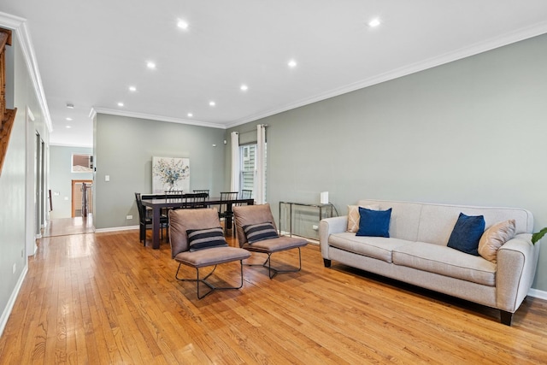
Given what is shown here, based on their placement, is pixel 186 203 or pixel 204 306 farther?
pixel 186 203

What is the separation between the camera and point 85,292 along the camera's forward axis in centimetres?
308

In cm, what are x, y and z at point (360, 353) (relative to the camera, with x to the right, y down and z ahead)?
(63, 123, 205)

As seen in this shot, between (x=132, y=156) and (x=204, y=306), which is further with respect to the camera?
(x=132, y=156)

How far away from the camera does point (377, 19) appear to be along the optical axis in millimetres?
2816

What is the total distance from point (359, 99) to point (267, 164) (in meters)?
2.71

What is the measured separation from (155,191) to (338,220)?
16.0ft

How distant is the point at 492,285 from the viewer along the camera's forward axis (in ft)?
8.30

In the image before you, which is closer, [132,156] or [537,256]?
[537,256]

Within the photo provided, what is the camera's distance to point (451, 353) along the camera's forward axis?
206cm

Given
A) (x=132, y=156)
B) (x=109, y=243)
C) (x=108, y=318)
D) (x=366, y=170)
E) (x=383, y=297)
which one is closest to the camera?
(x=108, y=318)

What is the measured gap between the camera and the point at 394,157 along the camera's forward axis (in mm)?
4199

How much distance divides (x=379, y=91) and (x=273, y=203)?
3.30 m

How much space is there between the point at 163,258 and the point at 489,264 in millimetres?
4149

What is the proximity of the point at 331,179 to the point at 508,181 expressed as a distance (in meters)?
2.52

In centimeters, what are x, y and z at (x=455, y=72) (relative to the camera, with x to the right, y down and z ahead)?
(228, -138, 356)

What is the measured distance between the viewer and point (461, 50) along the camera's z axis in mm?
3436

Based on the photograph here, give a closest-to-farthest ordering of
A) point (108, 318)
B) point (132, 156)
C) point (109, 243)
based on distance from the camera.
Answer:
point (108, 318) < point (109, 243) < point (132, 156)

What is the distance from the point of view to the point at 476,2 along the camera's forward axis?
2.56 meters

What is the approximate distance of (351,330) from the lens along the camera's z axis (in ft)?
7.74

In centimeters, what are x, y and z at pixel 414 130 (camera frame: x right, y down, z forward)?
(196, -73, 397)

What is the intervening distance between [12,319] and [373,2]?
4.25m

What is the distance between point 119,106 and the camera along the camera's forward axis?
20.2 ft
